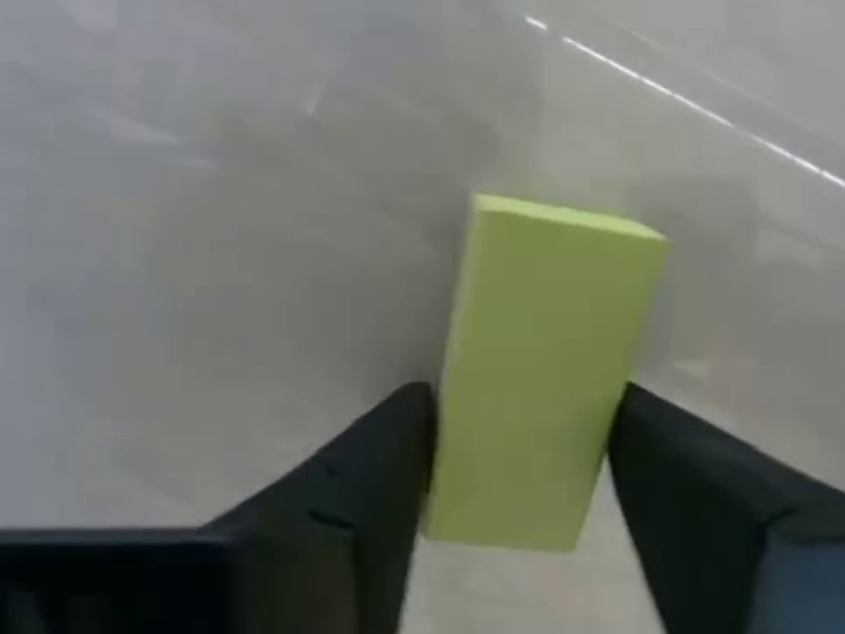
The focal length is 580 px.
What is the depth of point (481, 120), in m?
0.097
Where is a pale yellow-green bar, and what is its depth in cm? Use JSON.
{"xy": [560, 270], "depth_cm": 8.4}
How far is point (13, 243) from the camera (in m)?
0.097
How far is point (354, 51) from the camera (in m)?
0.092
